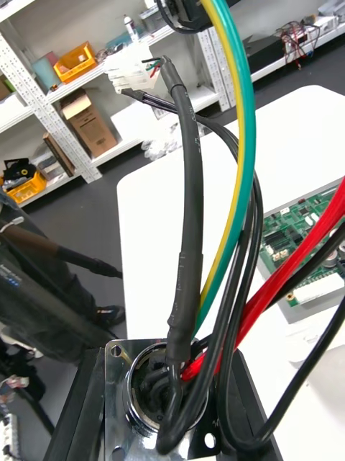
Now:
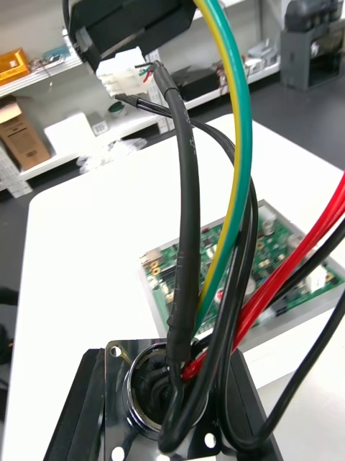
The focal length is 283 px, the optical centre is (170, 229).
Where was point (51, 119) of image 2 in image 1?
[116, 106]
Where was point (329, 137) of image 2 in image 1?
out of view
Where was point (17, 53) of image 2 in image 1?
[85, 47]
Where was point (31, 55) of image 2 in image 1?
[96, 48]
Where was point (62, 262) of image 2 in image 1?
[153, 238]
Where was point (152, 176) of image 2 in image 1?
[227, 156]
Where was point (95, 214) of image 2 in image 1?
[177, 194]
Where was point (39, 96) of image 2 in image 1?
[105, 85]
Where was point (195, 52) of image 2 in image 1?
[257, 19]
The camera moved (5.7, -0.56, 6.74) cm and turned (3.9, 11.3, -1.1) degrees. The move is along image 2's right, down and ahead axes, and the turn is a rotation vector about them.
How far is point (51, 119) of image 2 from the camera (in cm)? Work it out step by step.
Match in image 1: (116, 106)
Lens distortion: small
Without the rotation = (116, 106) rotated by (-3.9, -11.3, 1.1) degrees = (60, 120)
Parallax in x = 60 − 51 = 9 px, too small to triangulate
Depth by eye ≈ 239.8 cm
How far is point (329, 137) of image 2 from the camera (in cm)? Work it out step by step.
Match in image 1: out of view, so can't triangulate
Depth by eye ≈ 188.3 cm
